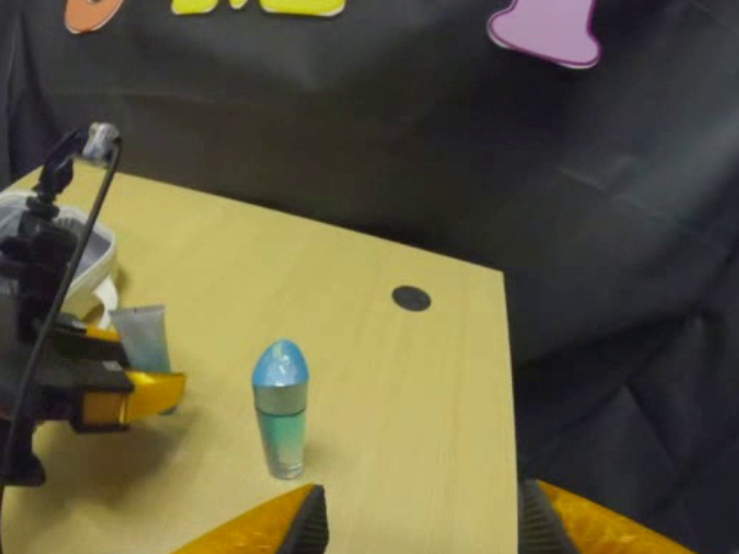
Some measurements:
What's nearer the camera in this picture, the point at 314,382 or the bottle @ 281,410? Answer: The bottle @ 281,410 is closer to the camera.
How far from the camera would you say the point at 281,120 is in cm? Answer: 66.0 cm.
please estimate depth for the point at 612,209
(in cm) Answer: Depth: 62.7 cm.
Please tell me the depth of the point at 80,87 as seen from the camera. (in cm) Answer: 76.2 cm from the camera.
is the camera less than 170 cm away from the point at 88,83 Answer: yes
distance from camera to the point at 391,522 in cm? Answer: About 34.1 cm from the camera.
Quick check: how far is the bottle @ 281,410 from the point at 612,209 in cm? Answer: About 59.6 cm.
